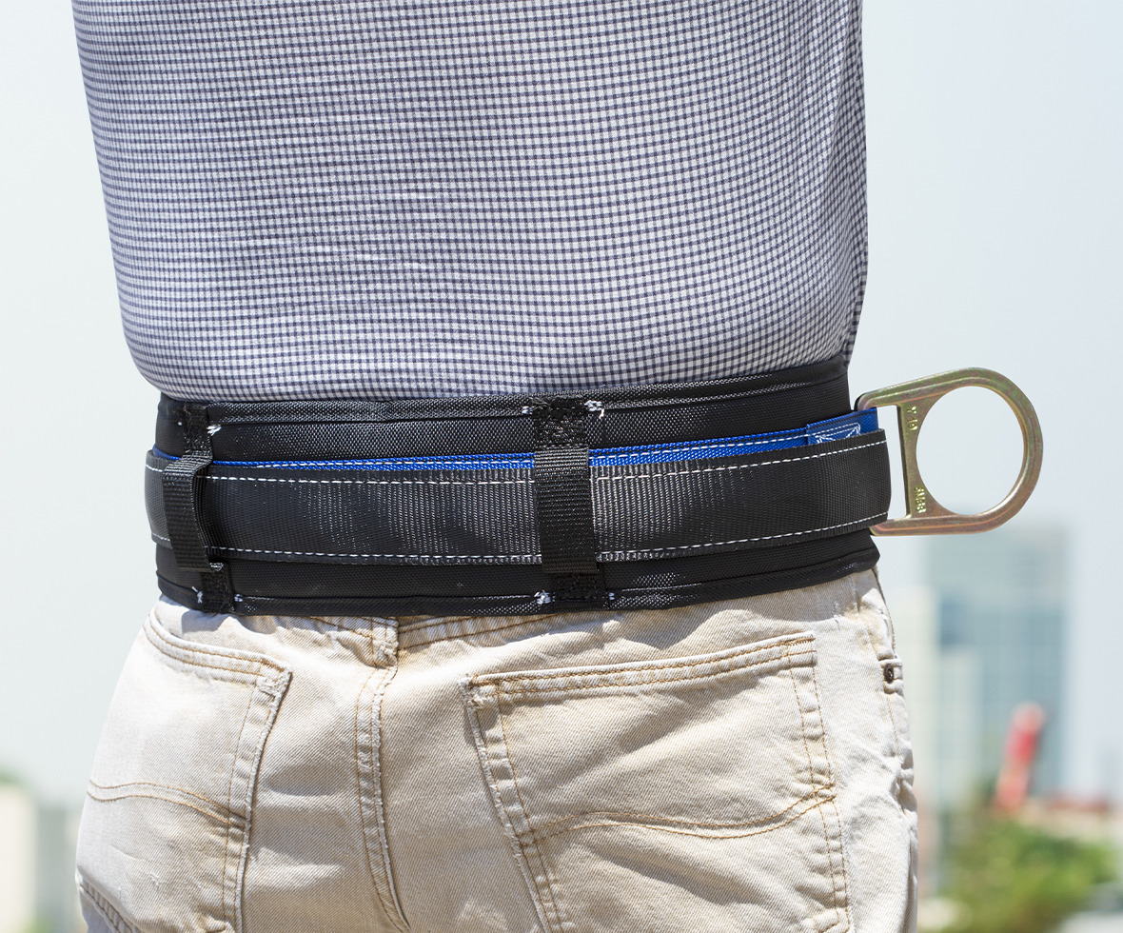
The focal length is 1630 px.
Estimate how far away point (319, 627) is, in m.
0.807
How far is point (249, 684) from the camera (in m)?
0.804
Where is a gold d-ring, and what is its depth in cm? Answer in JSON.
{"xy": [911, 425], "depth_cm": 84.8}
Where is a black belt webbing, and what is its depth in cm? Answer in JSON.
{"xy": [511, 506], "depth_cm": 77.1}
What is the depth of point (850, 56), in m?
0.789
